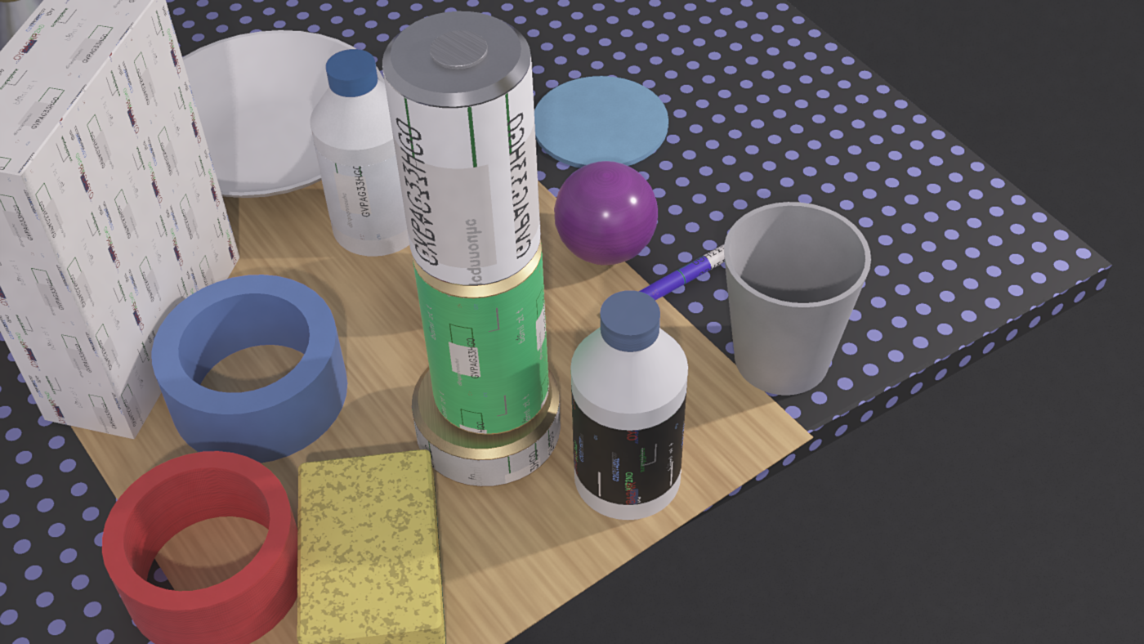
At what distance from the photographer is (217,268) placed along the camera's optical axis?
896mm

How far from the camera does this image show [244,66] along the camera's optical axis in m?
1.03

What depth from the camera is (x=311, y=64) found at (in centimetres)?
103.2

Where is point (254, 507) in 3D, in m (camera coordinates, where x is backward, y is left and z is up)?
(-0.776, 0.176, -0.103)

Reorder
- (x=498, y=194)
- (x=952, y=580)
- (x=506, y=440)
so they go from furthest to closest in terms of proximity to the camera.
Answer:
(x=952, y=580) > (x=506, y=440) > (x=498, y=194)

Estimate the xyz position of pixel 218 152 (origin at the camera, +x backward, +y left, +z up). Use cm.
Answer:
(-98.9, 25.0, 12.0)

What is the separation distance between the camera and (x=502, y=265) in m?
0.68

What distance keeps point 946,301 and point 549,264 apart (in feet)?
0.84

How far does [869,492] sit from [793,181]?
2.093ft

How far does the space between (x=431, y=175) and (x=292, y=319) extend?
24.7cm

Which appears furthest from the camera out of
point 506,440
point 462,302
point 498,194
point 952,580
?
point 952,580

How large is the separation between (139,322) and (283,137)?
0.771 feet

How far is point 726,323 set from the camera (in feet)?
2.89

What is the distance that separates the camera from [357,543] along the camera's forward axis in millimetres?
743

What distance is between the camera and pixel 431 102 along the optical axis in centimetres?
60.1

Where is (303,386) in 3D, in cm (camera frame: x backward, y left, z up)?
(-79.2, 15.2, -3.6)

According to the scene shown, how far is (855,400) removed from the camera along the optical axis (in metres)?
0.84

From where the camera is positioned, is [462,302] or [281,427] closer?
[462,302]

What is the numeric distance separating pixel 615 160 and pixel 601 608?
1.984 ft

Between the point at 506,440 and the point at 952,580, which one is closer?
the point at 506,440

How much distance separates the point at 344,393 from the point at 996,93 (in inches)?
53.73

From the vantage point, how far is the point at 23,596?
762 mm

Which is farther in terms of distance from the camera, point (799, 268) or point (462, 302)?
point (799, 268)
